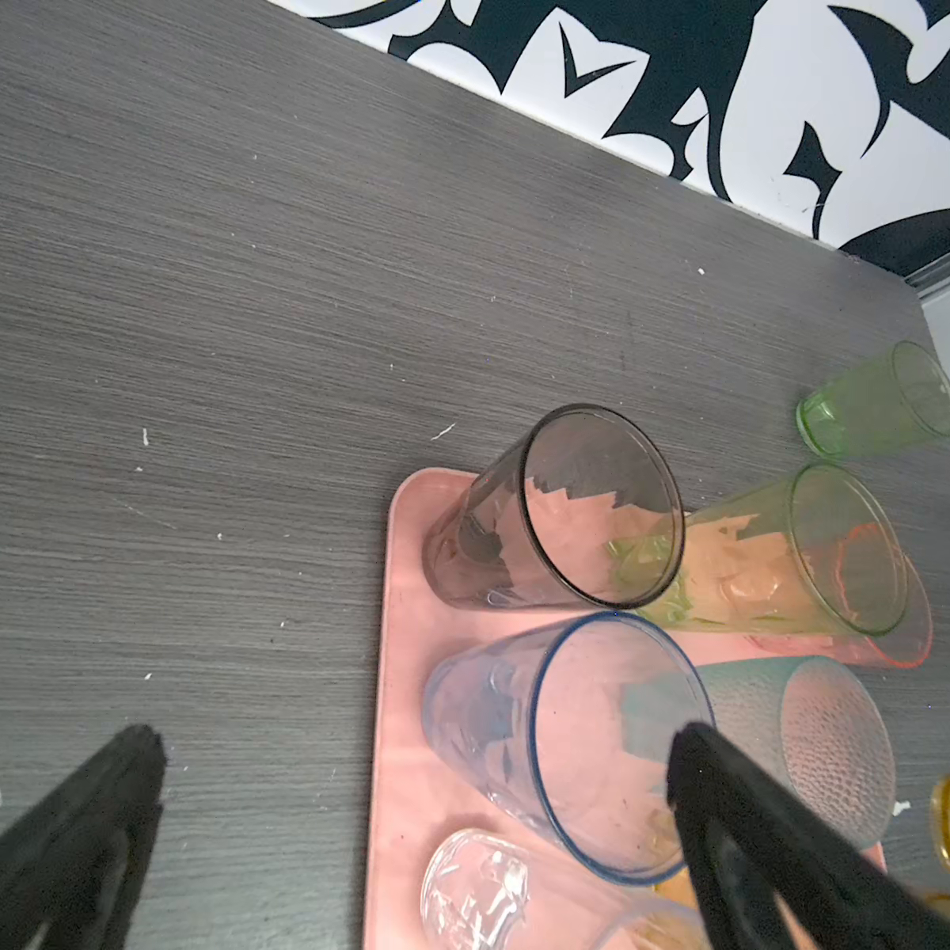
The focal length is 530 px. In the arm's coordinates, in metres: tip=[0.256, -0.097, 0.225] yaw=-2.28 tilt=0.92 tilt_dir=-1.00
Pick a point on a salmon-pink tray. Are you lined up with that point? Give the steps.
Salmon-pink tray: pixel (427, 803)
Going straight down, the gripper lands at: (264, 716)
Offset right in the image ~ 0.092 m
Offset up in the image ~ -0.042 m
Image right, in the arm's axes = (cos(yaw), sin(yaw)) = (cos(-2.28), sin(-2.28)) = (-0.651, -0.759)
Image up, in the arm's axes = (-sin(yaw), cos(yaw)) = (0.759, -0.651)
Move = offset right * image right + offset up * image up = 0.092 * (-0.651, -0.759) + (-0.042) * (0.759, -0.651) = (-0.092, -0.042) m
Goal = tip + move = (0.256, -0.097) + (-0.092, -0.042) = (0.164, -0.139) m
Length of the move = sqrt((-0.092)**2 + (-0.042)**2) = 0.101 m
Lined up (within 0.02 m)? 0.101 >= 0.02, so no
